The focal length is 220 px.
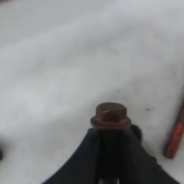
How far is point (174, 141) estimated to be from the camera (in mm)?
167

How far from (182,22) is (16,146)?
0.157 meters

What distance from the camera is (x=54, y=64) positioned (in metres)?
0.170

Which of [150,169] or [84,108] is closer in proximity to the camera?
[150,169]

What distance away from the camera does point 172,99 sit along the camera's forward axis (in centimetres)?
17.4

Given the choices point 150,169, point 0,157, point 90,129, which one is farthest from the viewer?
point 0,157

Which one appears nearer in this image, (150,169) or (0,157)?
(150,169)

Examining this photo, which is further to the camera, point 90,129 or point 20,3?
point 20,3

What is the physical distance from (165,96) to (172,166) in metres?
0.055

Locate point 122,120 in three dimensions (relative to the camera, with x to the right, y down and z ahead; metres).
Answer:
(0.014, 0.013, 0.106)

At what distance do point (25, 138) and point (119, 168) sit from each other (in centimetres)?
8.7

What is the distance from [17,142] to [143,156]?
0.111 metres

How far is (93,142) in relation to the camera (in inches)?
3.88

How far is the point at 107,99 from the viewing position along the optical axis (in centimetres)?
17.2

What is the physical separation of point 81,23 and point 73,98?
5.7 cm

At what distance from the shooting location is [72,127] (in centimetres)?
17.1

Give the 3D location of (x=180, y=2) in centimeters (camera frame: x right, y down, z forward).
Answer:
(6.9, -7.0, 17.2)

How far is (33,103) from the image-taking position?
0.557 feet

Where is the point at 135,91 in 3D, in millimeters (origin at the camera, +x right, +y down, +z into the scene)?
(34, -1, 173)

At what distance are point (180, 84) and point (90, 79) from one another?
71 millimetres

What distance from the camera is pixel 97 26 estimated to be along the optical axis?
0.170 m

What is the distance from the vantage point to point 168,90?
17.4 centimetres

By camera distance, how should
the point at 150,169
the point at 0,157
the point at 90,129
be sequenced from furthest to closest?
the point at 0,157 → the point at 90,129 → the point at 150,169
